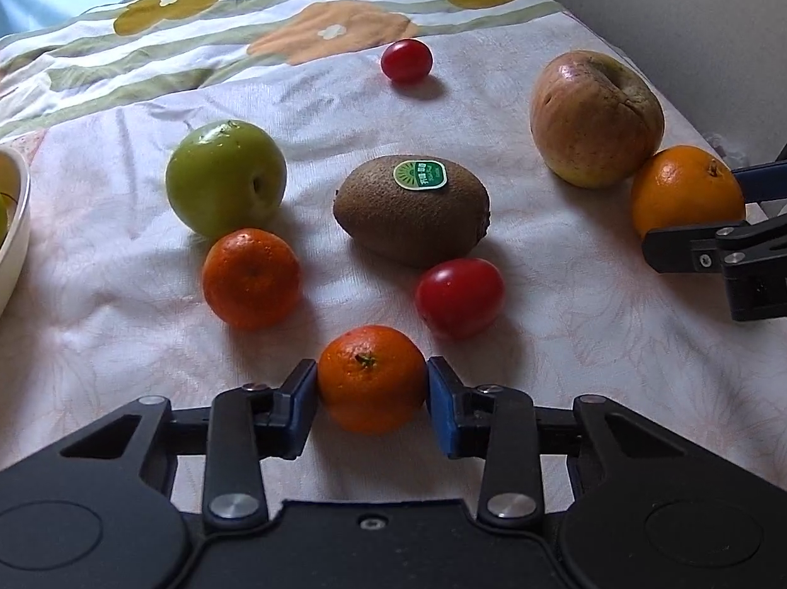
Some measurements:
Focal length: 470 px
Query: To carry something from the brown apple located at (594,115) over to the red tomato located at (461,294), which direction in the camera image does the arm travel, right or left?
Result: left
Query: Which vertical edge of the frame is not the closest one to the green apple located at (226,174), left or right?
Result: right
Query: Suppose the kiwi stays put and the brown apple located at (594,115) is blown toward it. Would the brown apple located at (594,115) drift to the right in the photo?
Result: no
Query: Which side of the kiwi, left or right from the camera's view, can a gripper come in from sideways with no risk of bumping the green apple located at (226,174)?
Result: right
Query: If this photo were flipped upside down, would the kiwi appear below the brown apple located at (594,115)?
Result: no
